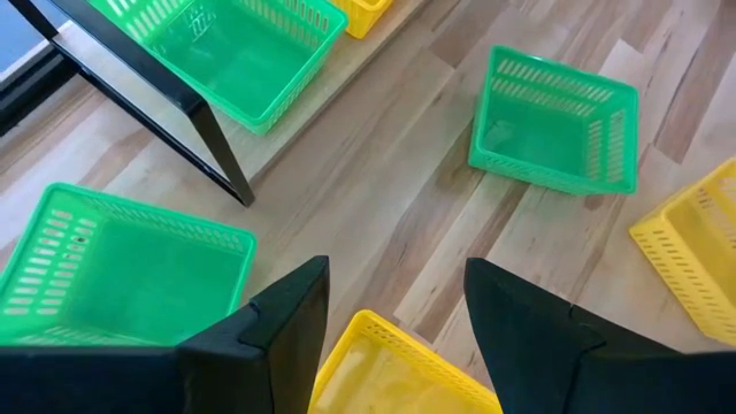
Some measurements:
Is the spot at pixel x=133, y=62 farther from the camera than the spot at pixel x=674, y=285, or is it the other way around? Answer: the spot at pixel x=674, y=285
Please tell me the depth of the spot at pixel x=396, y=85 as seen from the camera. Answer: 38.3 cm
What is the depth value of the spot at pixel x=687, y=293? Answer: 35.3 cm
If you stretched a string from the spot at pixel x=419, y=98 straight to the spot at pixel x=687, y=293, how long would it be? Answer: 32.2 cm
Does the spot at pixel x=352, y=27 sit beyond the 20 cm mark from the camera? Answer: yes
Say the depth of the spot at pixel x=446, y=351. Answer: 33.0 cm
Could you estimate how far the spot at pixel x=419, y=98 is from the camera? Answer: 38.3 cm
